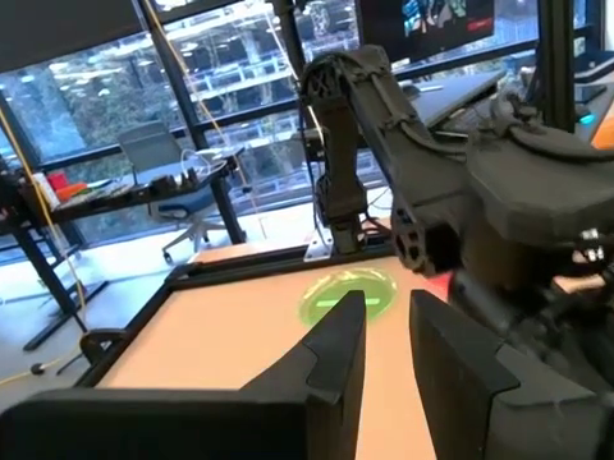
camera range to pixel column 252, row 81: 3.45 m
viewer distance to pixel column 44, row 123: 3.86 m
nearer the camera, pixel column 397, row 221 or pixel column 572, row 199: pixel column 572, row 199
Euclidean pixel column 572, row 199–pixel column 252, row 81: 3.53 m
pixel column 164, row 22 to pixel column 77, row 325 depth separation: 0.49 m
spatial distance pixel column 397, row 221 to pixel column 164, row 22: 3.68 m
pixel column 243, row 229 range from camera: 3.02 m
